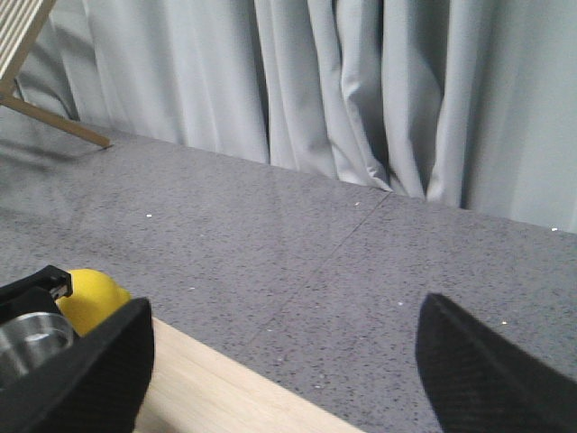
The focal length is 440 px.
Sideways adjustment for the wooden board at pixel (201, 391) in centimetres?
left: 6.2
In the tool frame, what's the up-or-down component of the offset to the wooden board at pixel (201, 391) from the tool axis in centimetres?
down: 16.0
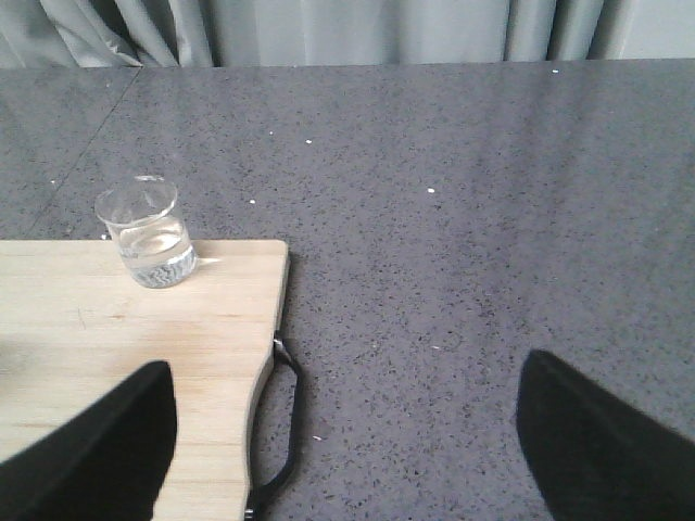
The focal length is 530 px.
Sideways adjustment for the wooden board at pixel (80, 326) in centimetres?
left: 16.9
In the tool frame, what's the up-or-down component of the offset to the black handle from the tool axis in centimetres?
down: 13.6
